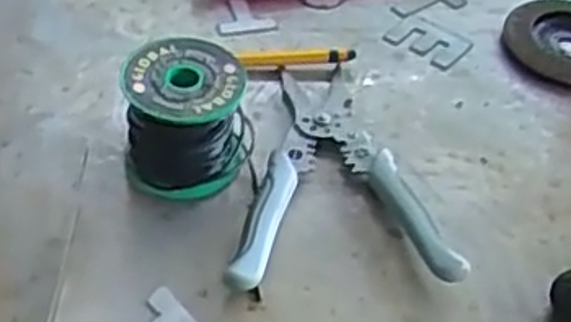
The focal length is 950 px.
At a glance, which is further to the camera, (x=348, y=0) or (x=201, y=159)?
(x=348, y=0)

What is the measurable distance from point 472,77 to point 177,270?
26.7cm

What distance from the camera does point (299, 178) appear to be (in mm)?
574

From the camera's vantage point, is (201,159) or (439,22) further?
(439,22)

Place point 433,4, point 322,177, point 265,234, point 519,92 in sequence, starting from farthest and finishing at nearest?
point 433,4 > point 519,92 > point 322,177 > point 265,234

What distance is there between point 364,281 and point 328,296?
0.024 metres

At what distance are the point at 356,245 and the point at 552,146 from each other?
158 mm

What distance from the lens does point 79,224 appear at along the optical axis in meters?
0.545

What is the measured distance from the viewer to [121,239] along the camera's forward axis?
0.544 m

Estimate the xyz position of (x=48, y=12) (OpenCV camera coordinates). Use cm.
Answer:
(-17.4, -10.9, 69.1)

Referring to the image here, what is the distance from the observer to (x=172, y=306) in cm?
50.6

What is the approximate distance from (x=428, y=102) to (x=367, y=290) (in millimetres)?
167

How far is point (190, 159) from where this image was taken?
545mm

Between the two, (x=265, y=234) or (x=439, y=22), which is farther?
(x=439, y=22)

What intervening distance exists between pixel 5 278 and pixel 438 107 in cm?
29.9

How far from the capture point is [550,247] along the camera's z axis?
1.832 ft

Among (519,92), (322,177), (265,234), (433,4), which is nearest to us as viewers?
(265,234)

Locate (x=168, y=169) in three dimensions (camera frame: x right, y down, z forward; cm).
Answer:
(-6.8, 0.5, 55.2)

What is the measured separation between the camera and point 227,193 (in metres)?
0.567

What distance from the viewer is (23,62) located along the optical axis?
649 millimetres

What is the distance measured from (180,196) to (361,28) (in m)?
0.221

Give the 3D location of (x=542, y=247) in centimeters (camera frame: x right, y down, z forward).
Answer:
(14.8, 5.0, 55.6)

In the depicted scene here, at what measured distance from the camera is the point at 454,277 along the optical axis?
0.523 m
